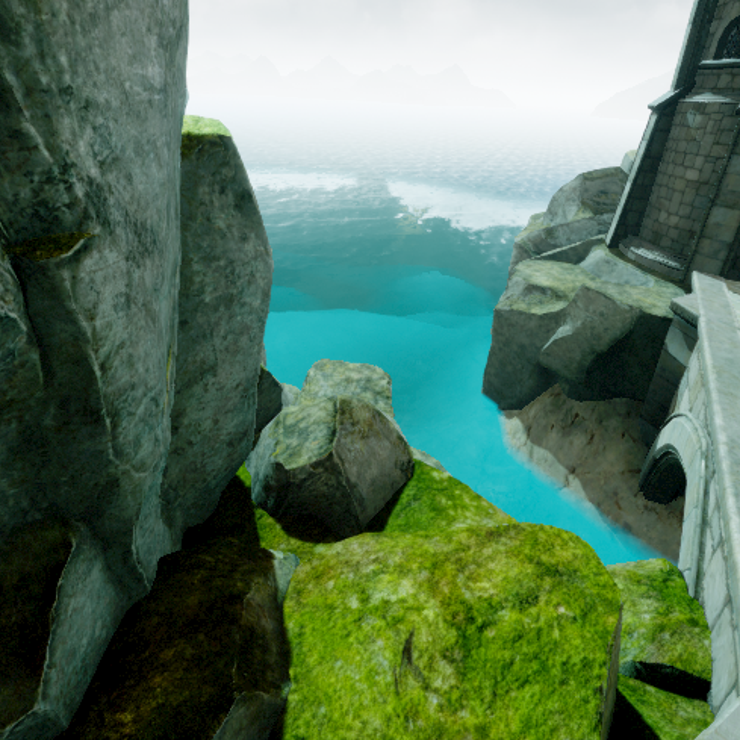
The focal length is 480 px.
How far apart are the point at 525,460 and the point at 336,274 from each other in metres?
27.4

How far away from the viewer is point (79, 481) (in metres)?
3.10

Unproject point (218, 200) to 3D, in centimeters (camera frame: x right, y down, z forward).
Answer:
(-143, -162, 449)

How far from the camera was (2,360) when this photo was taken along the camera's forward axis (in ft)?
7.75

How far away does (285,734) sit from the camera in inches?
141

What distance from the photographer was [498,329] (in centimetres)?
1506

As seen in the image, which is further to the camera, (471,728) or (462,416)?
(462,416)

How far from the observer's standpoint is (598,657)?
399 cm

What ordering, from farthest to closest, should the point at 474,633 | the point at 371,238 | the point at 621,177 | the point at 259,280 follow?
1. the point at 371,238
2. the point at 621,177
3. the point at 259,280
4. the point at 474,633

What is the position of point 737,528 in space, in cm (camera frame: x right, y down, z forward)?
(364, 155, 486)

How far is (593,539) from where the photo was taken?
11560 millimetres

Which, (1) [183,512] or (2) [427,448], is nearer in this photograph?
(1) [183,512]

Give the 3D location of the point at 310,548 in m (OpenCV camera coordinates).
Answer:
(-0.62, 1.87, 5.38)

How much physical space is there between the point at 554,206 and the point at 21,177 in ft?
66.6

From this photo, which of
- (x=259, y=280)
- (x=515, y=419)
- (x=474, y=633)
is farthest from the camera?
(x=515, y=419)

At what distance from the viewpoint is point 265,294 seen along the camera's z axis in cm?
533

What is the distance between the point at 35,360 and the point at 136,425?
2.69 ft

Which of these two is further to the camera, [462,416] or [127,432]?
[462,416]

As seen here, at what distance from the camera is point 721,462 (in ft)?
18.9

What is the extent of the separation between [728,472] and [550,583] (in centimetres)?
279

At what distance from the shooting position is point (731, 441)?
19.8 ft

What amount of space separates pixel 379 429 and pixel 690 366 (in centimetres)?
719

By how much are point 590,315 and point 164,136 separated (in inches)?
442
